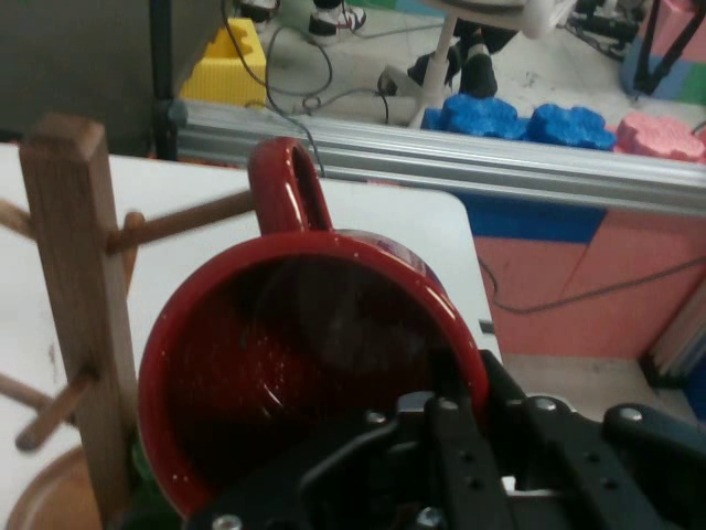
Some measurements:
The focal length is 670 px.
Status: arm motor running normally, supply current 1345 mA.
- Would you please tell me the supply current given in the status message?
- The supply current is 1345 mA.
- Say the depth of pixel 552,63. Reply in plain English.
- Looks like 98.5 inches.
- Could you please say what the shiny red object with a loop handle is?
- It is a red mug.
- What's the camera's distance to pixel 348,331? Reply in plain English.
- About 8.7 inches from the camera.
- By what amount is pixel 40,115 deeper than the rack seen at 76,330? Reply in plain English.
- My estimate is 20.3 inches.
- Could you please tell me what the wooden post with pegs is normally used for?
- It is normally used for hanging mugs or cups.
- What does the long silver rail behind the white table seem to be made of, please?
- It seems to be made of metal, probably aluminium.
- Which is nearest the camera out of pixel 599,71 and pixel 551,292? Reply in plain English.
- Pretty sure it's pixel 551,292.
